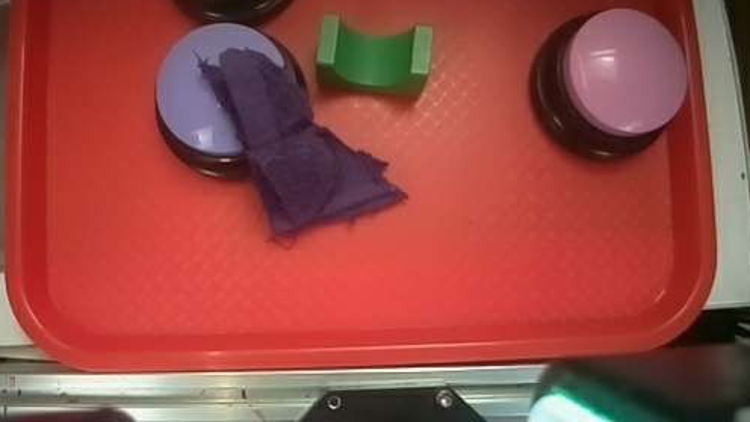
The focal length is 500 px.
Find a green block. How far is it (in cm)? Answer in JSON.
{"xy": [380, 64], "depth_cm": 27.9}
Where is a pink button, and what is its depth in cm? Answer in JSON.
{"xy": [625, 70], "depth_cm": 25.6}
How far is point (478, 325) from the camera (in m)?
0.284
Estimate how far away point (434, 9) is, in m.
0.294
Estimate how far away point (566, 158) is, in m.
0.289
